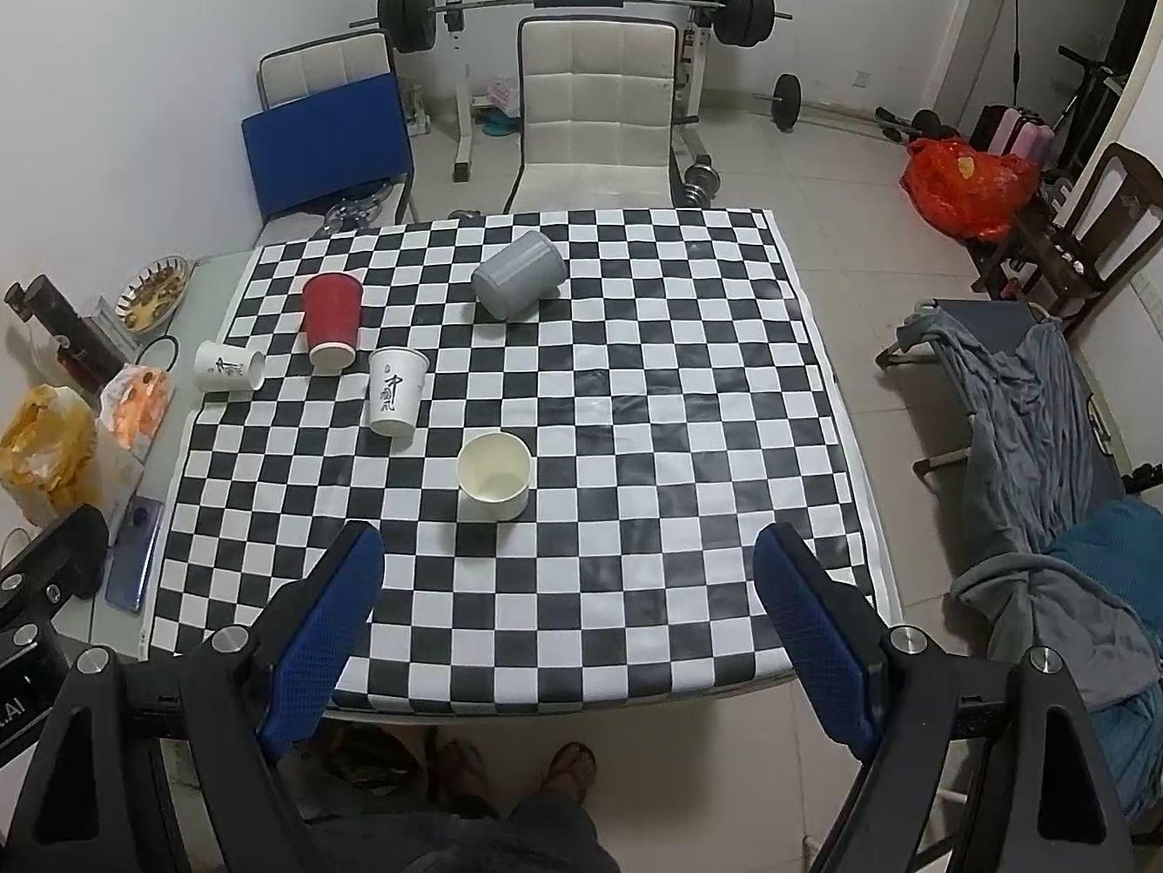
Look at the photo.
To widen the gap between the red cup at (332, 320) and the grey cup at (520, 287) by nudging only the grey cup at (520, 287), which side of the grey cup at (520, 287) do you touch, right or left, in the camera's view? left
Discarding the one that sits higher in the picture, which of the red cup at (332, 320) or the plain white cup at (494, 477) is kept? the plain white cup
If objects are stored in an array ordered by image column, with index 0 at the left, which gets the last index: the grey cup at (520, 287) or the red cup at (332, 320)? the grey cup
